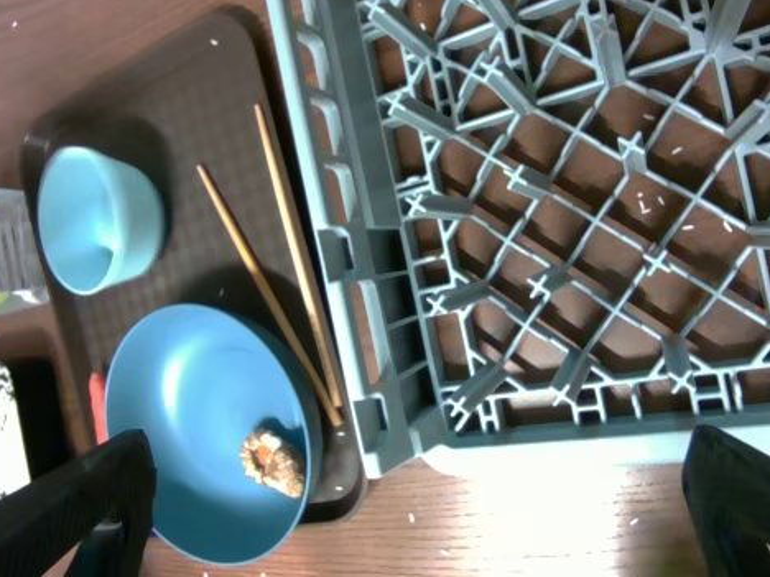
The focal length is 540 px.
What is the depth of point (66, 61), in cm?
49.9
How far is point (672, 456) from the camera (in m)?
0.297
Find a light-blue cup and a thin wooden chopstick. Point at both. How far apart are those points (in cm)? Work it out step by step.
Light-blue cup: at (74, 216), depth ~ 46.6 cm
Thin wooden chopstick: at (239, 240), depth ~ 42.6 cm
Offset in the image plane ~ 16.1 cm
Depth offset = 46.6 - 42.6 = 4.0 cm
Total distance = sqrt(offset in the image plane**2 + depth offset**2) = sqrt(16.1**2 + 4.0**2) = 16.6 cm
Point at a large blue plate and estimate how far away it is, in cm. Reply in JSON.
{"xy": [206, 382], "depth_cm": 45.5}
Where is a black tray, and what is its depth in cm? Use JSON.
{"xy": [162, 115], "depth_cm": 45.4}
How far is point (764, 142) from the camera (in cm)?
27.9
